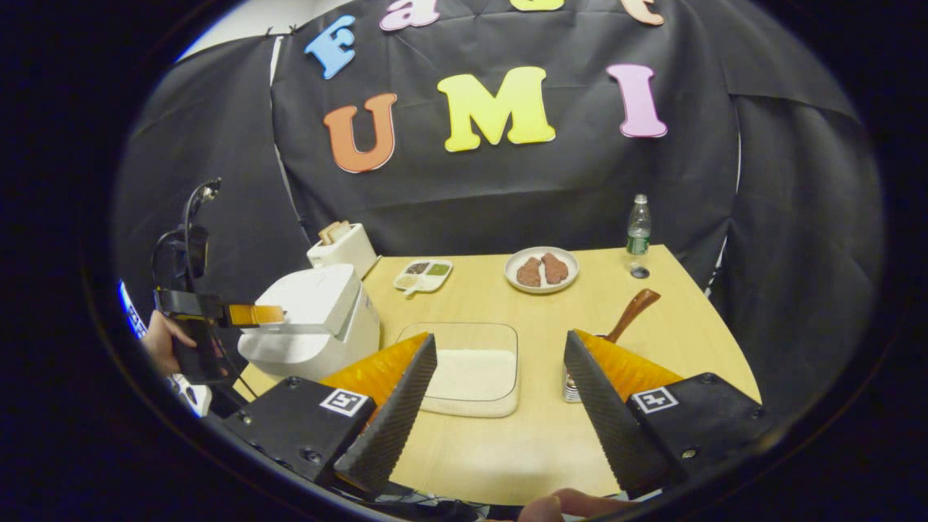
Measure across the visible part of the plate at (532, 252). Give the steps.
True size ≈ 20.5 cm
Opposite edges: (504, 270), (579, 270)
Apparent size = 579 − 504 = 75 px
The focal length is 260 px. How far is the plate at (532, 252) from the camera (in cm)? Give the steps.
Depth = focal length × true size ÷ apparent size = 260 × 20.5 ÷ 75 = 71.1 cm
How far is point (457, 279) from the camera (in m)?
0.718
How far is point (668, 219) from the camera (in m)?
0.799
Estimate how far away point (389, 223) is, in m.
0.906
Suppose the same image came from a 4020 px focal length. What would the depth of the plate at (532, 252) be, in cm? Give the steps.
Depth = focal length × true size ÷ apparent size = 4020 × 20.5 ÷ 75 = 1098.8 cm
